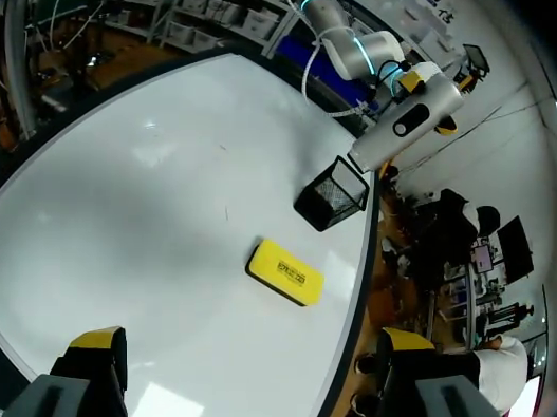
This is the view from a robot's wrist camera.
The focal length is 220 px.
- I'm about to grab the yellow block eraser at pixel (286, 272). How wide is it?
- About 5 centimetres, judging by the image.
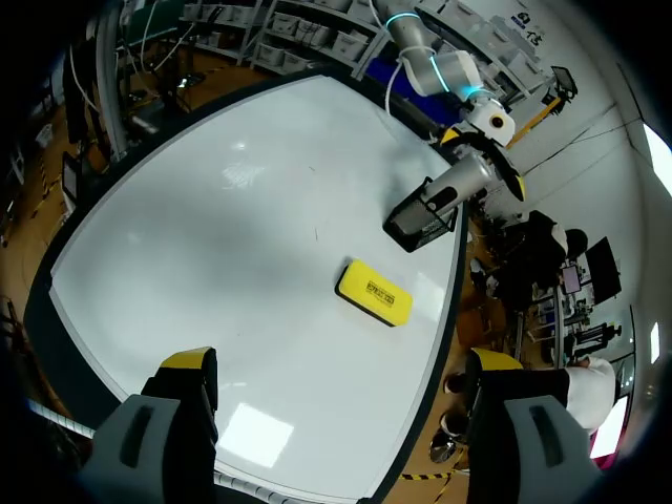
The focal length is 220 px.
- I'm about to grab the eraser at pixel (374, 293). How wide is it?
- About 5 centimetres, judging by the image.
